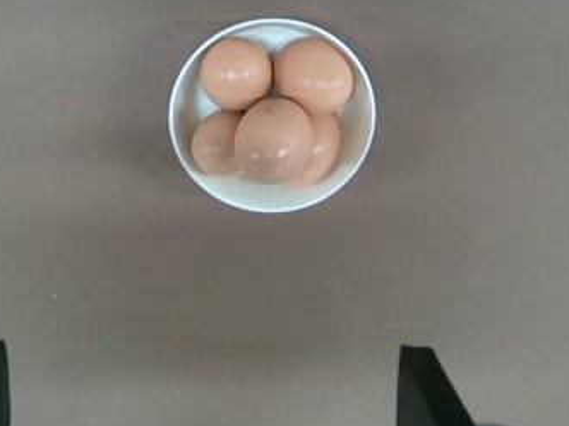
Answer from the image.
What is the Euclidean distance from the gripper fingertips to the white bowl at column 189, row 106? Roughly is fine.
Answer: About 10 inches
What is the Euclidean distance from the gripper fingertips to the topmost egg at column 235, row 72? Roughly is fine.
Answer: About 9 inches
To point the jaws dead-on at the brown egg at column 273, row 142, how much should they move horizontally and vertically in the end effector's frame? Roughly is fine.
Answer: 1 inch right, 1 inch up
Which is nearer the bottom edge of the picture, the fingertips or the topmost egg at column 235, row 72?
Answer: The fingertips
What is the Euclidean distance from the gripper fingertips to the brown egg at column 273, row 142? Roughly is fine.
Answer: About 8 inches
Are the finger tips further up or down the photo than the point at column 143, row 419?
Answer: Up
